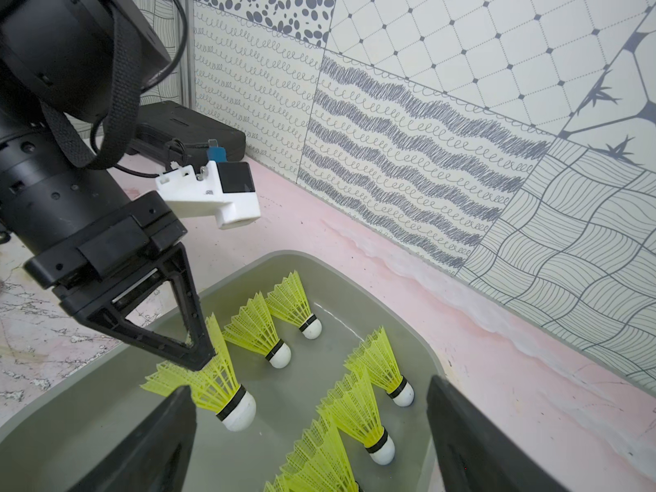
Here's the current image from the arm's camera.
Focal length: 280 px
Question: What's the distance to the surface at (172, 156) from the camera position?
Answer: ~19.8in

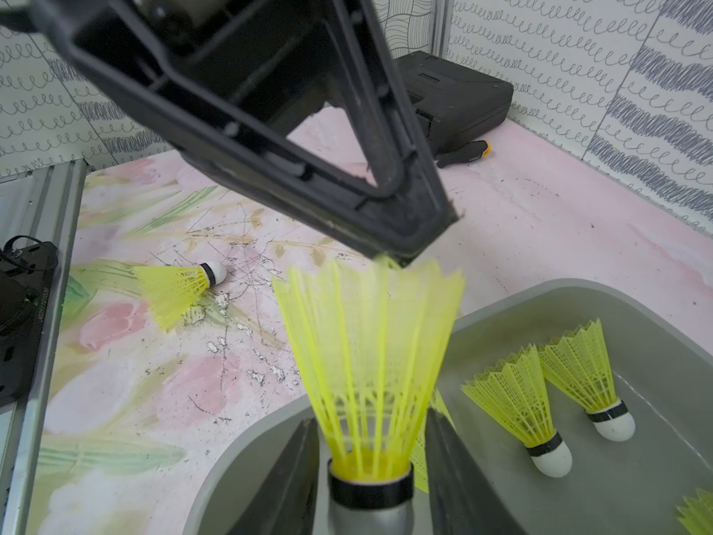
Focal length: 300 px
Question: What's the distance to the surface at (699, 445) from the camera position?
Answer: ~8.4in

